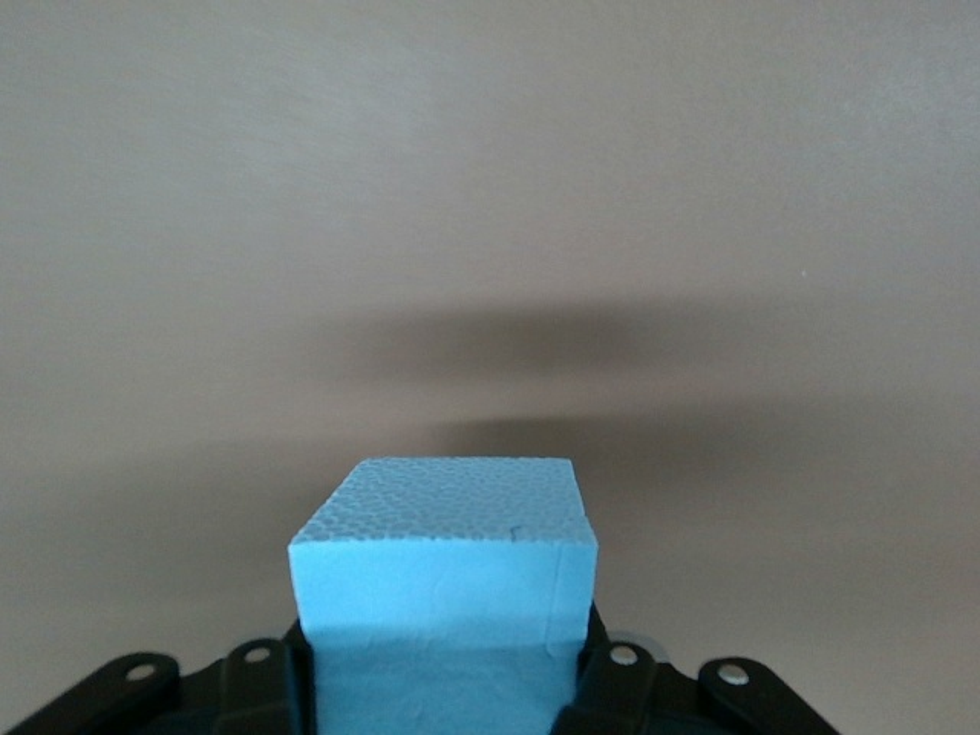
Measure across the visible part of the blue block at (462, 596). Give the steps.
Physical span: about 6.0 cm
Edges: (296, 596), (591, 596)
Span in pixels = 591 - 296 = 295 px
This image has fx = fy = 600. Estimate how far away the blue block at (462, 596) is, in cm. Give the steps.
Distance from the camera = focal length * physical span / span in pixels = 600 * 6.0 / 295 = 12.2 cm
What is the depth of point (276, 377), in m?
0.255
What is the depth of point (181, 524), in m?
0.270
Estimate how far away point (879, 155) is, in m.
0.252
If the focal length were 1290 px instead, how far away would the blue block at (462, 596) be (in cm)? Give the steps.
Distance from the camera = focal length * physical span / span in pixels = 1290 * 6.0 / 295 = 26.2 cm
